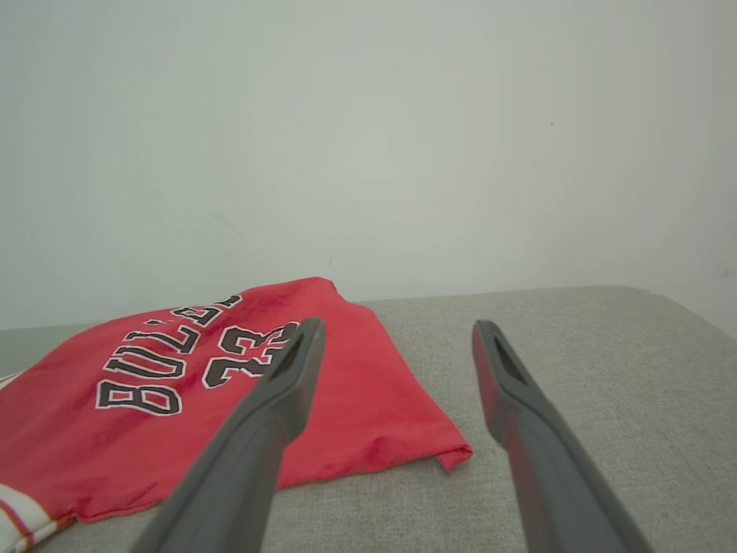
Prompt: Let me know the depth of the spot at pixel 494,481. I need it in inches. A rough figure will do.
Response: Roughly 8 inches

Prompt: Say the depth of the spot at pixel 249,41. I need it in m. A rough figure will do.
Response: Roughly 0.54 meters

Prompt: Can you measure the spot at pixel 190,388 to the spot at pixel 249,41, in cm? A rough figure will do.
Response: Roughly 48 centimeters

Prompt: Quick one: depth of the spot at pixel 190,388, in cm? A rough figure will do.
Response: Roughly 31 centimeters

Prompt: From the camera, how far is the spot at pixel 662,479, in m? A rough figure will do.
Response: Roughly 0.20 meters

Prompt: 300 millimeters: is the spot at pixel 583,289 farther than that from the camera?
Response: Yep

